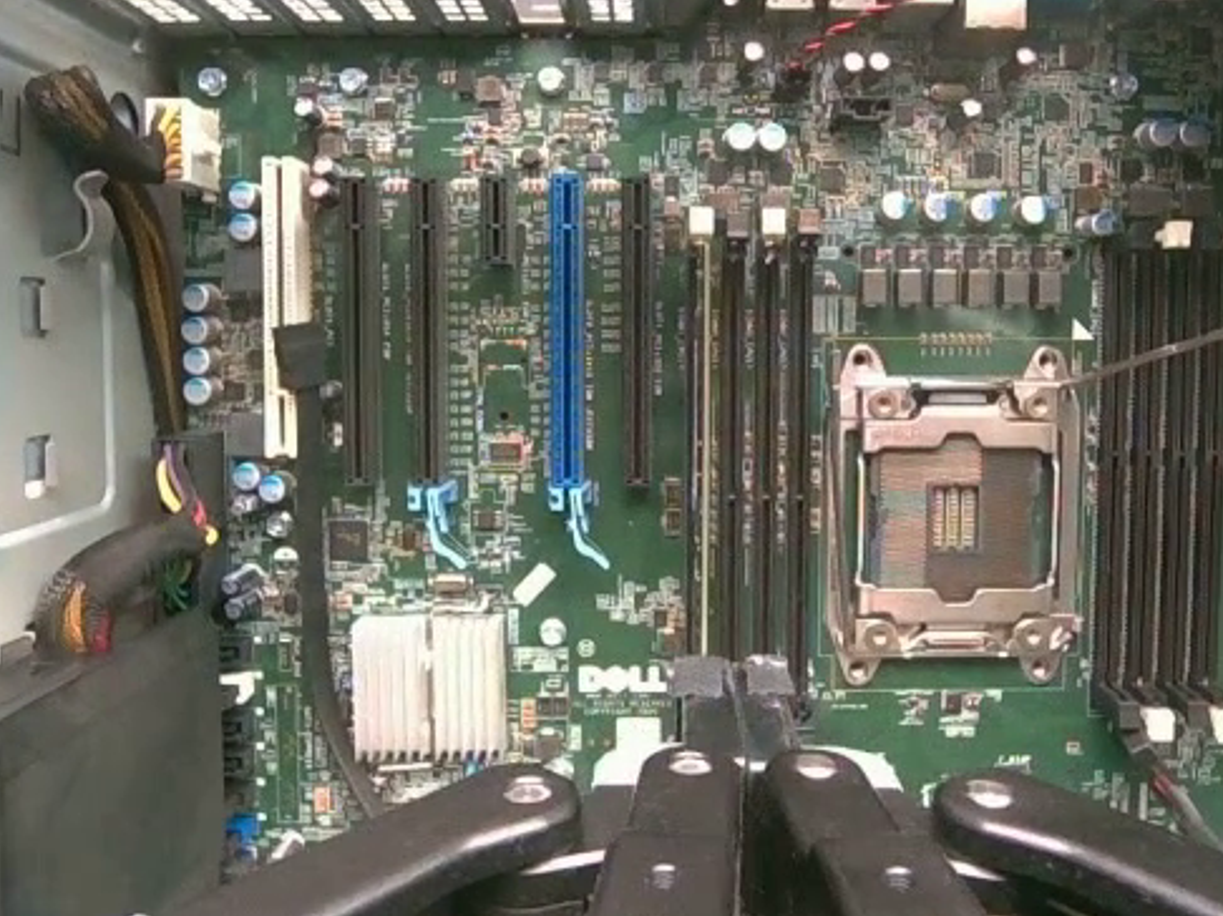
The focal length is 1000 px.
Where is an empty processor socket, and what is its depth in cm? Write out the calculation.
Position in the image: (960, 512)
Edges: (952, 378), (952, 655)
Size in pixels = 655 − 378 = 277 px
Actual size ≈ 8.3 cm
Depth = focal length × actual size ÷ size in pixels = 1000 × 8.3 ÷ 277 = 30.0 cm
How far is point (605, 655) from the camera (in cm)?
30.1
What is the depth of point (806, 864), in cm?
9.1
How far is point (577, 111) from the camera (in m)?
0.294
